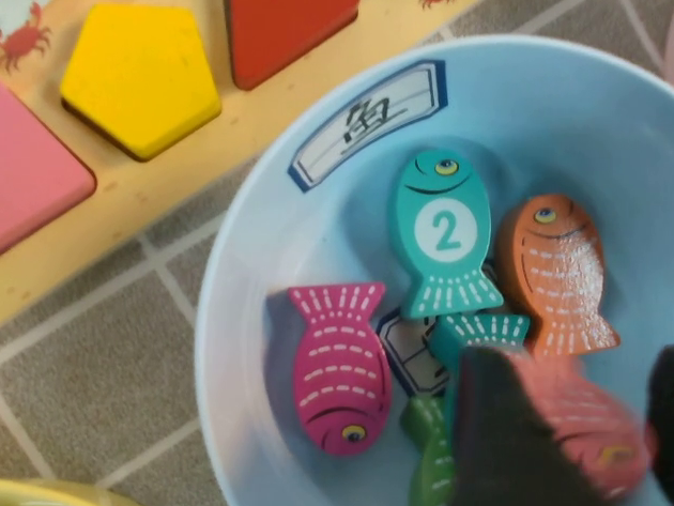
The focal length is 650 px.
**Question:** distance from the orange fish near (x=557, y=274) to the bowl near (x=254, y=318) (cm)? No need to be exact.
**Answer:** 8

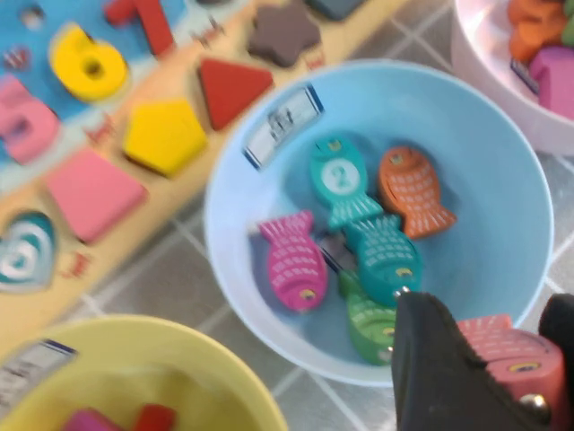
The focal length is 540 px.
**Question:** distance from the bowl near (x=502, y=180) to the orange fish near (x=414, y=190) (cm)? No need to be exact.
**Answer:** 3

